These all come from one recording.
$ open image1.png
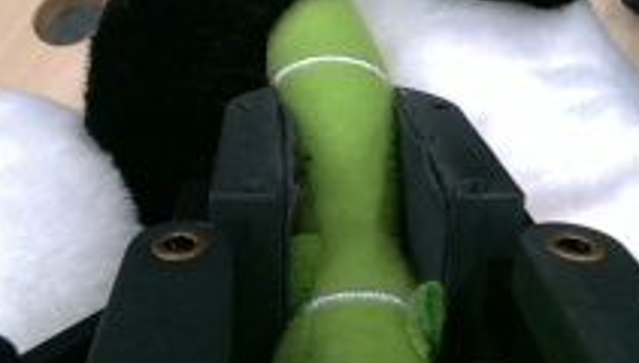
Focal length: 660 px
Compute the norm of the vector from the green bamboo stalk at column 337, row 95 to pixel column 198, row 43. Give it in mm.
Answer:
41 mm
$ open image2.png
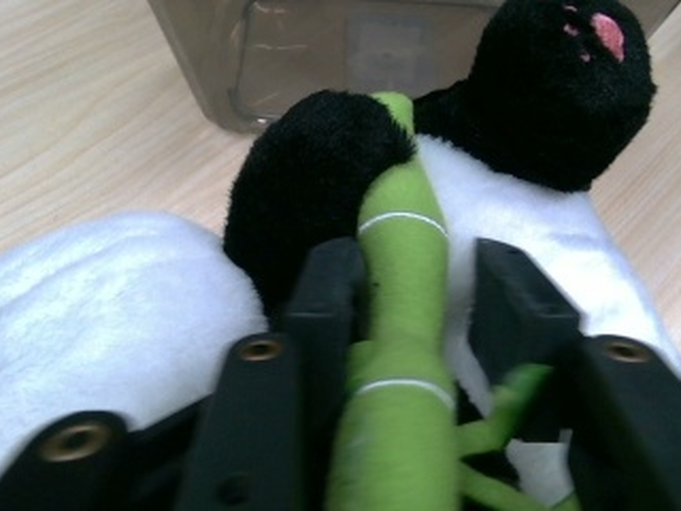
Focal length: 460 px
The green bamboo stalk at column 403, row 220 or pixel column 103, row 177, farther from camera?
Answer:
pixel column 103, row 177
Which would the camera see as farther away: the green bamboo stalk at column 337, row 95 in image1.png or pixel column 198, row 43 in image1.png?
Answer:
pixel column 198, row 43 in image1.png
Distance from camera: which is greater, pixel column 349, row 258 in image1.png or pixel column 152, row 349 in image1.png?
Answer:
pixel column 349, row 258 in image1.png
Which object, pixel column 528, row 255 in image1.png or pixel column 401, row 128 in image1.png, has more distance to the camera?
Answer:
pixel column 401, row 128 in image1.png
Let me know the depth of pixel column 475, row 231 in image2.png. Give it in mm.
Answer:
100 mm
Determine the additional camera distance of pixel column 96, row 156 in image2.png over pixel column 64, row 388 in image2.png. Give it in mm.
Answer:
162 mm
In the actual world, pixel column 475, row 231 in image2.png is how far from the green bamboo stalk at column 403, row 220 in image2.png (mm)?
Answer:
19 mm
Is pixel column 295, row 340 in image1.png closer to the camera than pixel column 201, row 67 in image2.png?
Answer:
yes
